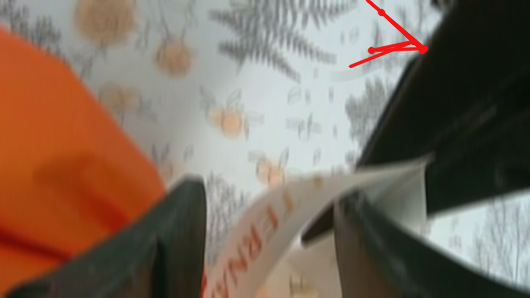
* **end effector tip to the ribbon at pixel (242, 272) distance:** 0.9 inches
